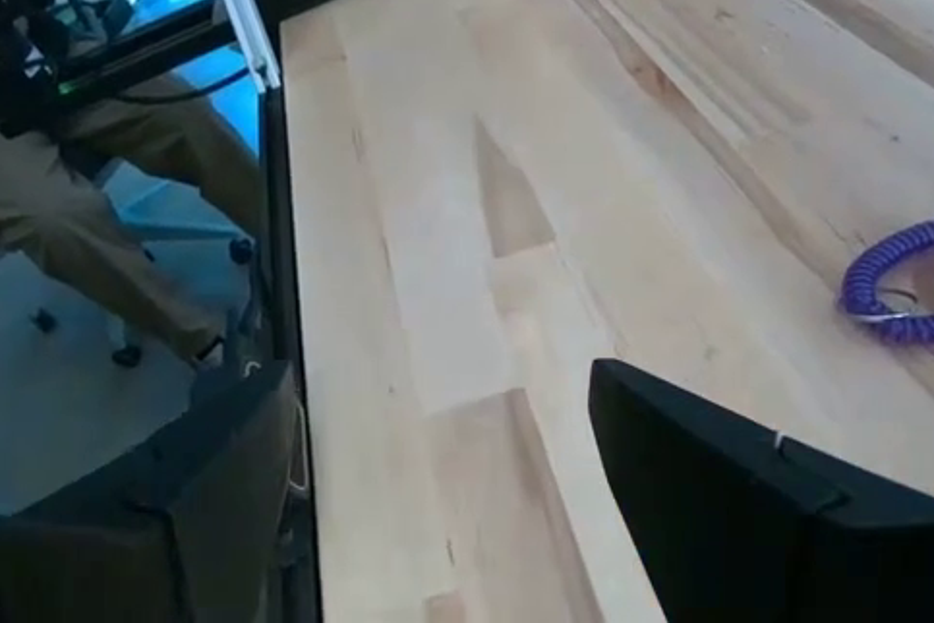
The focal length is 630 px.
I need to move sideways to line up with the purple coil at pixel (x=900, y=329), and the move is 0.164m to the right.
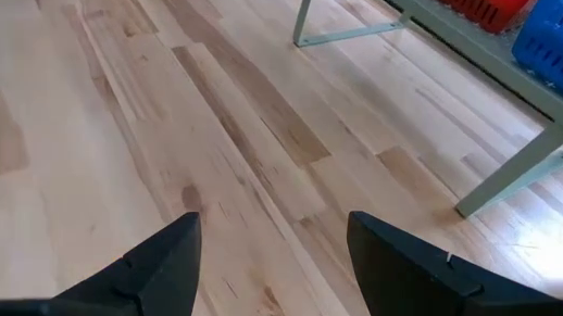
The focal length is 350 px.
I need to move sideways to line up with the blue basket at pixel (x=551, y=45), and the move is 0.195m to the right.
